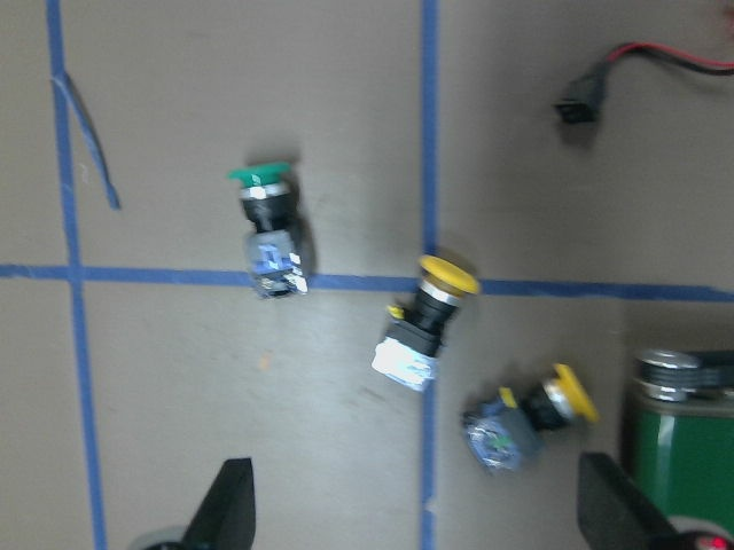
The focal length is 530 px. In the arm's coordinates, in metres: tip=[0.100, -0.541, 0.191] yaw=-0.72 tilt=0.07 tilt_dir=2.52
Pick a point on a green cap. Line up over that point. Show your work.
Green cap: at (264, 174)
Where the gripper would land: (412, 338)
Error right in the image ≈ -0.083 m
Error up in the image ≈ 0.100 m
Image right, in the arm's axes = (cos(yaw), sin(yaw)) = (cos(-0.72), sin(-0.72)) = (0.752, -0.659)
Image up, in the arm's axes = (-sin(yaw), cos(yaw)) = (0.659, 0.752)
Move = error right × image right + error up × image up = -0.083 × (0.752, -0.659) + 0.100 × (0.659, 0.752) = (0.003, 0.130) m
New position = tip + move = (0.100, -0.541) + (0.003, 0.130) = (0.103, -0.411) m
Distance to move = √(0.003² + 0.130²) = 0.130 m
Lined up to begin with (within 0.02 m)? 0.130 ≥ 0.02, so no
